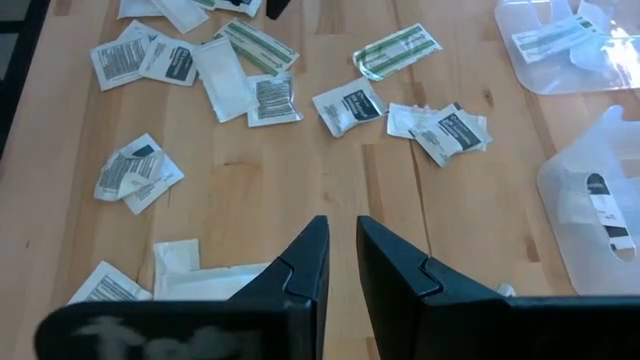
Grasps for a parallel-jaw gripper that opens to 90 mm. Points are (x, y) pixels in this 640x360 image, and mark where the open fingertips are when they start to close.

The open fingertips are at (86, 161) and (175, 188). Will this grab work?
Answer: Yes

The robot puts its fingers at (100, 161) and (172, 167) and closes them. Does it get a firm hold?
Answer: Yes

